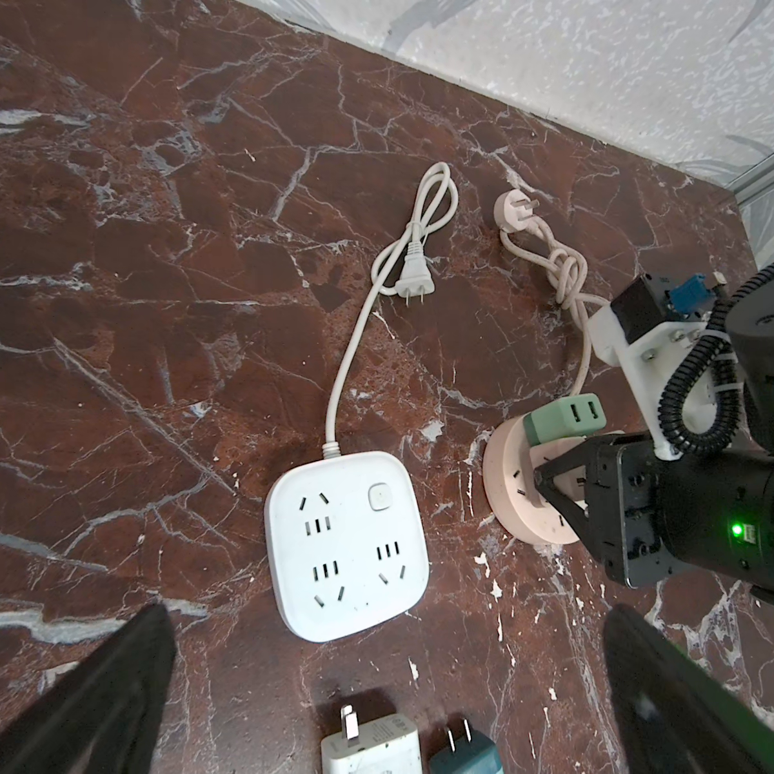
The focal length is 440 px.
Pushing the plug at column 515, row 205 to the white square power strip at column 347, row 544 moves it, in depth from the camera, closer
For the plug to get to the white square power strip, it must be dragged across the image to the left.
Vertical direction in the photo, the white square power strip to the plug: up.
